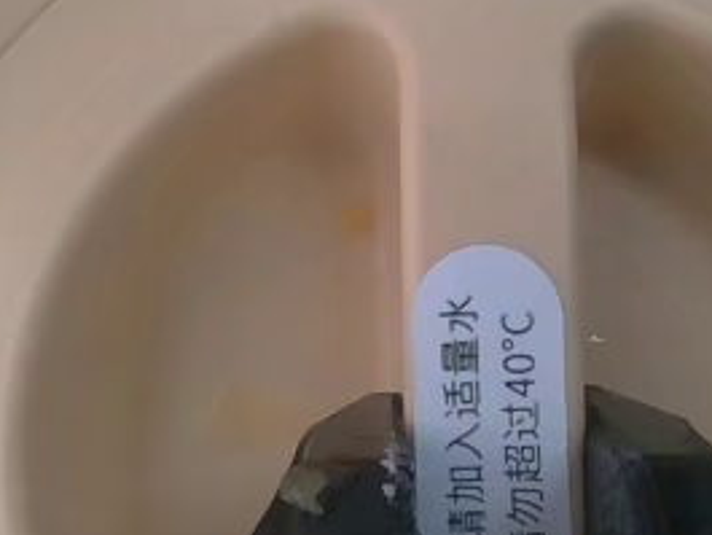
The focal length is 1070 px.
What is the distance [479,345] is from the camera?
8.9 centimetres

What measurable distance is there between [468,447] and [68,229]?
42 millimetres

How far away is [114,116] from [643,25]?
0.050m

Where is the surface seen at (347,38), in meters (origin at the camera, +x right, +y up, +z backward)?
(-0.001, 0.021, -0.101)

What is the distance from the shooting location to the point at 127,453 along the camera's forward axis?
4.19 inches

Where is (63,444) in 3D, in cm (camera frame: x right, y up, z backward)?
(-2.7, -1.7, -9.9)

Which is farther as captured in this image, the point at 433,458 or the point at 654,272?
the point at 654,272

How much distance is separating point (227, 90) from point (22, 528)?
0.146ft

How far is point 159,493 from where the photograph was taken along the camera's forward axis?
0.354ft

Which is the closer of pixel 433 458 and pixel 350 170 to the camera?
pixel 433 458

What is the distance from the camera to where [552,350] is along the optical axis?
89 millimetres

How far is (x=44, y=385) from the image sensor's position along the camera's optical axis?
0.321ft

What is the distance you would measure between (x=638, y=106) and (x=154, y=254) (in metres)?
0.051

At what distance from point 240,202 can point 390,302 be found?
0.022 meters

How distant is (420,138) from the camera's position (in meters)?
0.096

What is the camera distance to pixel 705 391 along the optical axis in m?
0.112

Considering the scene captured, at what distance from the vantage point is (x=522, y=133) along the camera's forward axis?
96 millimetres

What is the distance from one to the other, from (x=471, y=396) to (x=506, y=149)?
23 millimetres

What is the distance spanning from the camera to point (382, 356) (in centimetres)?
10.6

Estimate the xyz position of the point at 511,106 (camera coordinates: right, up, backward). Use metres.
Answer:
(0.014, 0.014, -0.097)

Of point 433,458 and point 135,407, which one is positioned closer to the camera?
point 433,458
